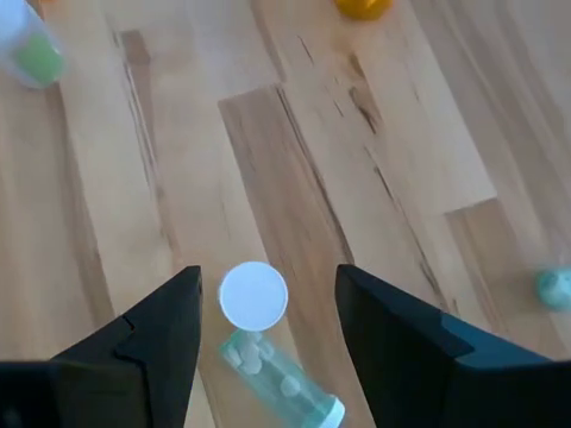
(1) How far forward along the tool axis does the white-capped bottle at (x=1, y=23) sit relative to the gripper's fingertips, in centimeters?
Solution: Approx. 10.6 cm.
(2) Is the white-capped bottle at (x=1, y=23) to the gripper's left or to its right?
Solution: Left.
